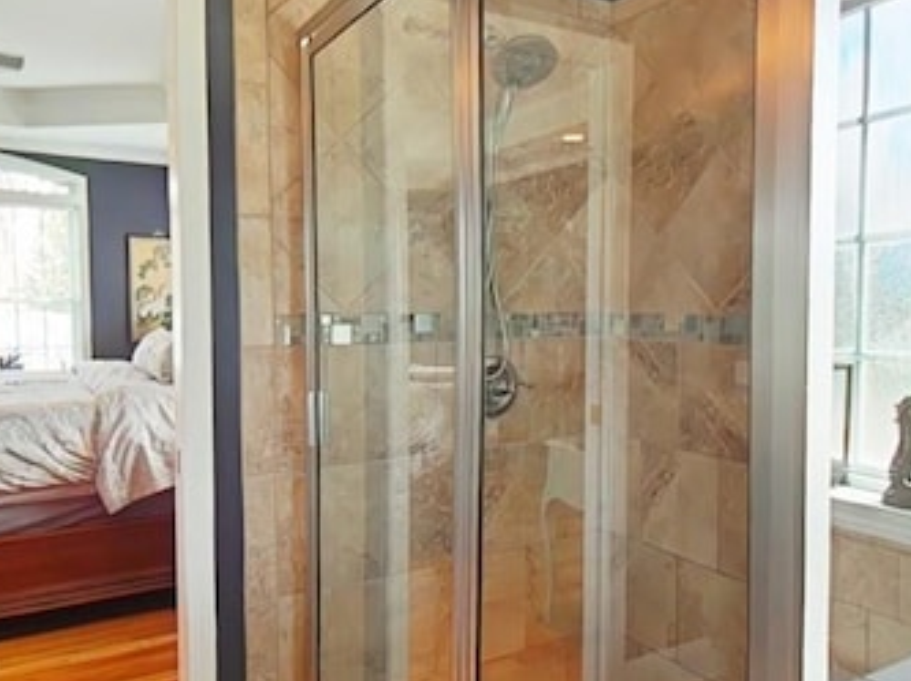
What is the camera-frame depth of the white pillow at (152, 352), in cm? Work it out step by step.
Opposite edges: (161, 326), (162, 383)
Real size parallel to the image plane ≈ 37.2 cm
Apparent size = √((162 − 161)² + (383 − 326)²) = 57 px
Focal length ≈ 790 px
Distance = focal length × real size / apparent size = 790 × 37.2 / 57 = 515.6 cm
